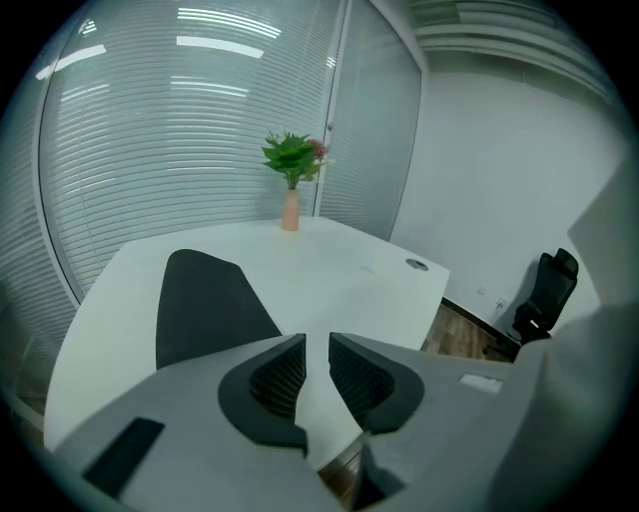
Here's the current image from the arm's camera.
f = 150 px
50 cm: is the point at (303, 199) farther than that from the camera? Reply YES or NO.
YES
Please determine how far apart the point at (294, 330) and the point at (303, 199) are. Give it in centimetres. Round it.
63 cm
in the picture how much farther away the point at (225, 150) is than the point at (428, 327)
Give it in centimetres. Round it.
21 cm
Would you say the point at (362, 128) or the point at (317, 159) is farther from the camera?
The point at (362, 128)
